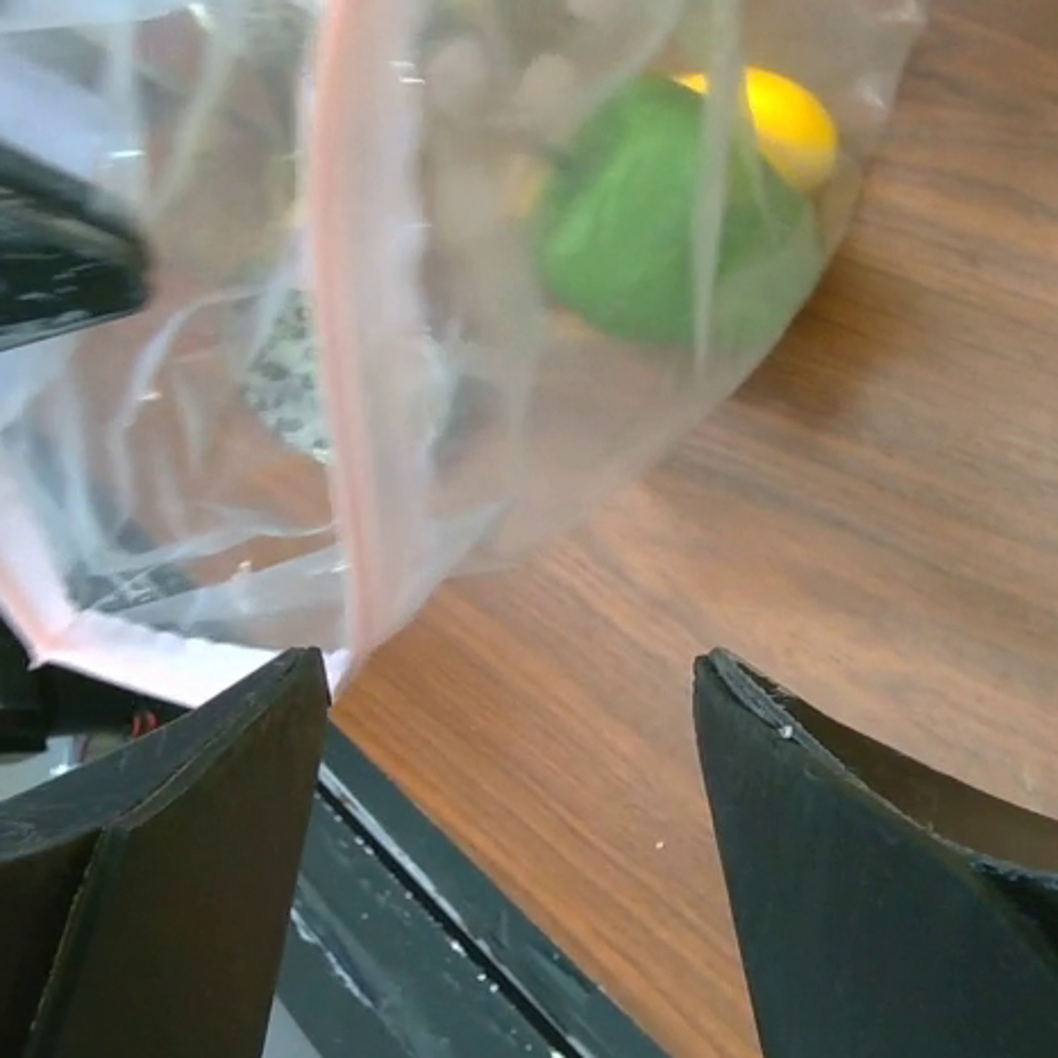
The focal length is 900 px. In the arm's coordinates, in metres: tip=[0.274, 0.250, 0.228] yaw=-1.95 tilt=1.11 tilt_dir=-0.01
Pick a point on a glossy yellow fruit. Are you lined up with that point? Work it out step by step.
Glossy yellow fruit: pixel (795, 126)
Going straight down, the gripper lands at: (855, 662)
Offset right in the image ≈ 0.006 m, after correcting for the viewing angle (in raw pixels, the point is left of the landing spot)
Offset up in the image ≈ 0.171 m
Image right, in the arm's axes = (cos(yaw), sin(yaw)) = (cos(-1.95), sin(-1.95)) = (-0.370, -0.929)
Image up, in the arm's axes = (-sin(yaw), cos(yaw)) = (0.929, -0.370)
Move = offset right × image right + offset up × image up = 0.006 × (-0.370, -0.929) + 0.171 × (0.929, -0.370) = (0.157, -0.069) m
Goal = tip + move = (0.274, 0.250) + (0.157, -0.069) = (0.431, 0.181) m
Length of the move = √(0.157² + (-0.069)²) = 0.171 m
Lined up (within 0.02 m)? 0.171 ≥ 0.02, so no
